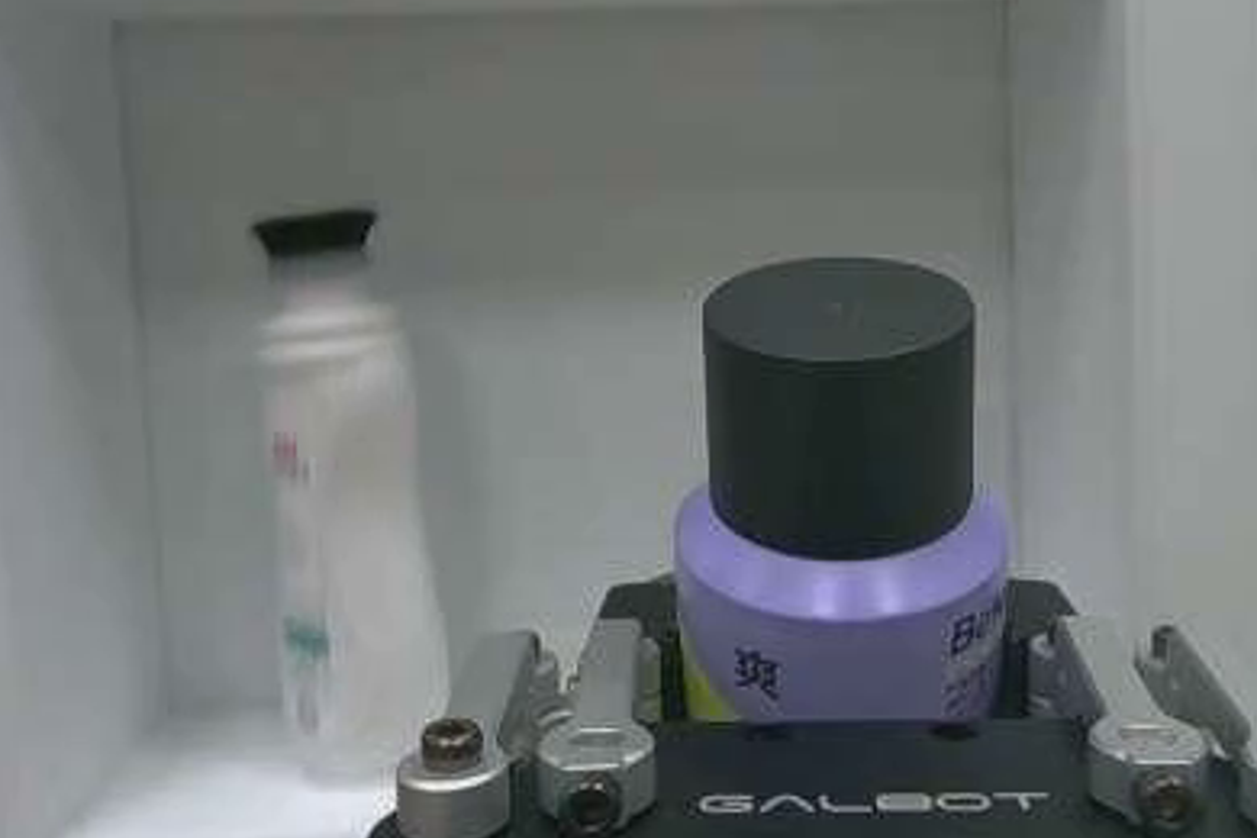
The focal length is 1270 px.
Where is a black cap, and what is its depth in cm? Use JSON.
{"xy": [304, 236], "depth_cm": 31.1}
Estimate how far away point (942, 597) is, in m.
0.160
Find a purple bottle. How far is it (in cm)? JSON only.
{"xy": [842, 543], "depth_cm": 16.0}
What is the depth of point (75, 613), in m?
0.316
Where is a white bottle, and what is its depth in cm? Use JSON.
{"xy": [362, 626], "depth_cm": 32.0}
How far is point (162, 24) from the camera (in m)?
0.362
